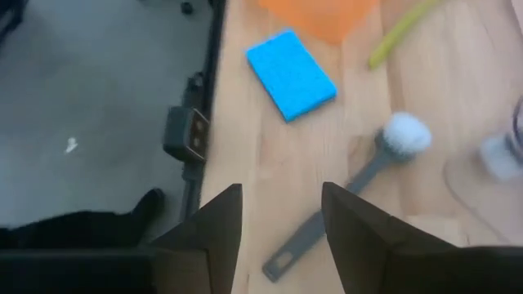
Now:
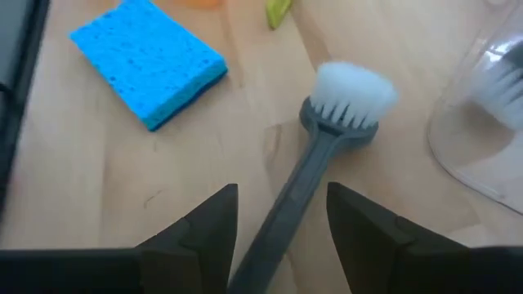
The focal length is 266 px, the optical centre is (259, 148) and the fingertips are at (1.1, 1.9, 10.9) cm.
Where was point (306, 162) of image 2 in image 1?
[371, 163]
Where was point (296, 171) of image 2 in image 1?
[366, 167]
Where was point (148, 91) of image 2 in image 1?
[291, 101]
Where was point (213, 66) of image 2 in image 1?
[330, 94]
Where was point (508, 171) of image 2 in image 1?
[484, 197]
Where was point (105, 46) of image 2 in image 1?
[266, 65]
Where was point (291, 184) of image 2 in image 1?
[362, 172]
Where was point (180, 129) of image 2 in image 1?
[302, 125]
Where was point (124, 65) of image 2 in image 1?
[278, 80]
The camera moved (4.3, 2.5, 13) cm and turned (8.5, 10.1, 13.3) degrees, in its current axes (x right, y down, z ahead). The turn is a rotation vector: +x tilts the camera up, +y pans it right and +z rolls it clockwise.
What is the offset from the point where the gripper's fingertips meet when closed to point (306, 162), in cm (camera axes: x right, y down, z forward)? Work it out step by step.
Match in image 1: (371, 163)
Lens distortion: small, but the parallax is too slight for a reliable depth
Estimated depth ~ 12.1 cm
Right of the camera = (x - centre x) * depth / focal length = (306 - 259) * 12.1 / 266 = 2.1 cm
Down from the camera = (y - centre y) * depth / focal length = (162 - 148) * 12.1 / 266 = 0.6 cm
From the fingertips = (right, down, depth) - fingertips = (2.1, 0.6, 12.1) - (1.1, 1.9, 10.9) = (1.0, -1.3, 1.2) cm
If I closed now, would that point be between the fingertips? no
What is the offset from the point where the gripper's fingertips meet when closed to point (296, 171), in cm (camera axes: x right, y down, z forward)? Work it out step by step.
Match in image 1: (366, 167)
Lens distortion: small, but the parallax is too slight for a reliable depth
Estimated depth ~ 12.1 cm
Right of the camera = (x - centre x) * depth / focal length = (296 - 259) * 12.1 / 266 = 1.7 cm
Down from the camera = (y - centre y) * depth / focal length = (171 - 148) * 12.1 / 266 = 1.0 cm
From the fingertips = (right, down, depth) - fingertips = (1.7, 1.0, 12.1) - (1.1, 1.9, 10.9) = (0.6, -0.9, 1.2) cm
If I closed now, would that point be between the fingertips? maybe
